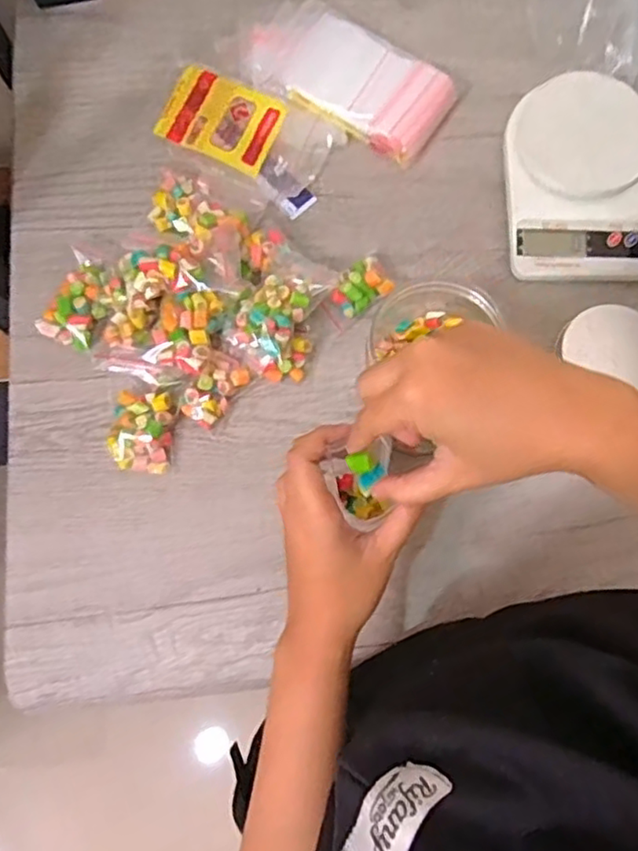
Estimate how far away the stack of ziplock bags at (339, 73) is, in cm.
56.3
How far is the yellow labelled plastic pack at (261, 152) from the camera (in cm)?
53.8
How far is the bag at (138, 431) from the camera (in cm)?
47.3
